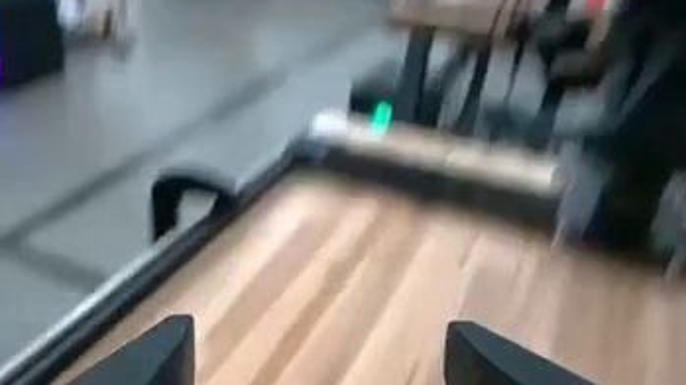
please estimate depth for point (262, 89)
Report lengths in m. Return JSON. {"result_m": 3.65}
Which is more close to camera, point (232, 305) or point (34, 252)? Return JSON. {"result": "point (232, 305)"}
Depth estimate for point (54, 79), please. Report lengths in m. Return JSON. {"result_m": 3.50}
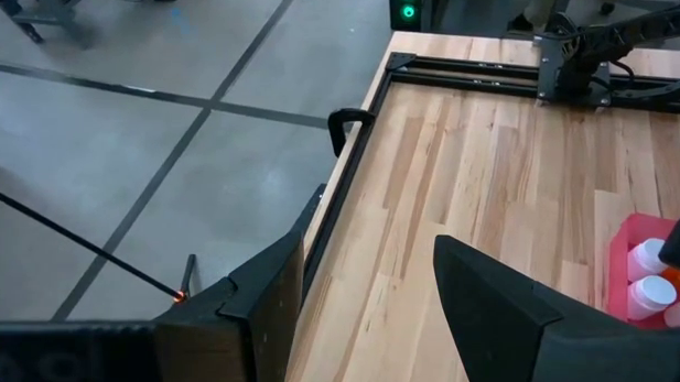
please estimate depth for point (209, 88)
Report lengths in m. Return JSON. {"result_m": 2.30}
Which is more close to camera, point (53, 94) or point (526, 255)? Return JSON. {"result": "point (526, 255)"}
Depth estimate for point (585, 185), please. Report lengths in m. Return JSON. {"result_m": 0.60}
